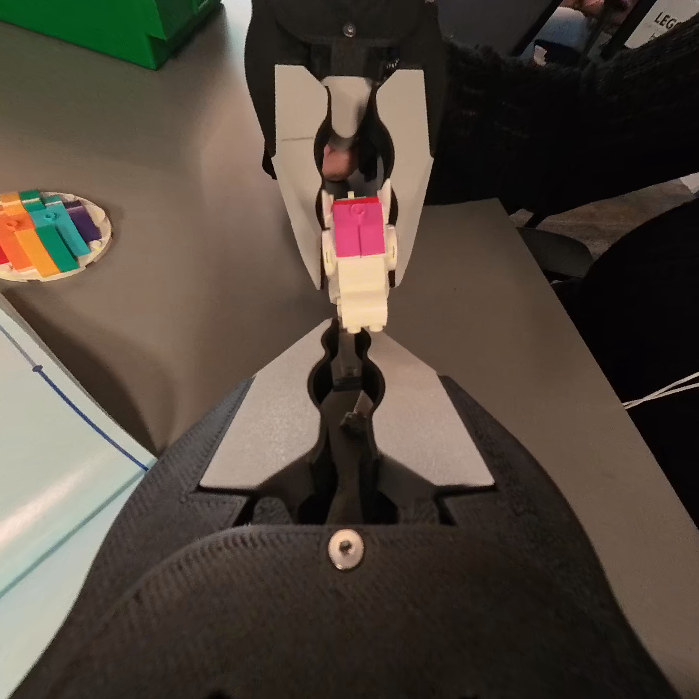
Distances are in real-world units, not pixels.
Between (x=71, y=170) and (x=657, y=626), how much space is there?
1.381 ft

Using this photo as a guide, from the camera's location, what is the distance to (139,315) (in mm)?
158

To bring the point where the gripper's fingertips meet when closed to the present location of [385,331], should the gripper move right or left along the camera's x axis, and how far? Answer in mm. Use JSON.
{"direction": "right", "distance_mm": 23}

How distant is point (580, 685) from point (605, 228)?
251.0 cm

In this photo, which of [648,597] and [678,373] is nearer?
[648,597]

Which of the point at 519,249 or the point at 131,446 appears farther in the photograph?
the point at 519,249

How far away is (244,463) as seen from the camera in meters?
0.068

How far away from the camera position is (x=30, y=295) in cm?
15.0

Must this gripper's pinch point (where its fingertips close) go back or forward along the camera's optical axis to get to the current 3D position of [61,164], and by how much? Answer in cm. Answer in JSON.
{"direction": "forward", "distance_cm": 3.7}

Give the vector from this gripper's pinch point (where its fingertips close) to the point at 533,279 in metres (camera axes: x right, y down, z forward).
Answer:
(0.153, -0.043, 0.092)

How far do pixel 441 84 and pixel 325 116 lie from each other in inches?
2.34

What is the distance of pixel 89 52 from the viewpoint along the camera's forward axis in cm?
24.4

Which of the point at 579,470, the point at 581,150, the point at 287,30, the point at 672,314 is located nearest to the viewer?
the point at 287,30

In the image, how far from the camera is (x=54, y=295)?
0.501 feet

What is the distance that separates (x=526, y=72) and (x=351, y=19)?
17.2 centimetres

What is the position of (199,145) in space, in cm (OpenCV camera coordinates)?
(-11.5, -15.7, 22.6)

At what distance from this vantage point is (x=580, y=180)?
27.1 cm

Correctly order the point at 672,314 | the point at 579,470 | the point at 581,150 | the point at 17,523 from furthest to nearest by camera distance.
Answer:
the point at 581,150, the point at 672,314, the point at 579,470, the point at 17,523

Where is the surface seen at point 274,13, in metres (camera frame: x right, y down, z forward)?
(-0.033, -0.150, 0.131)

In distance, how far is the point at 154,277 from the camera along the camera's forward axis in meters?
0.170

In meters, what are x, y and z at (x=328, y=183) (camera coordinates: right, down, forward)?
(-0.017, -0.135, 0.238)

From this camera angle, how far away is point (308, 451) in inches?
2.78

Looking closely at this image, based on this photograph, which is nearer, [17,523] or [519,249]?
[17,523]

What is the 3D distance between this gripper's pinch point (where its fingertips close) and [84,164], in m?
0.210

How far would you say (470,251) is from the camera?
24.2cm

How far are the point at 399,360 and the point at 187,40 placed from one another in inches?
15.51

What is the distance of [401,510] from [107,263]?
19.8 cm
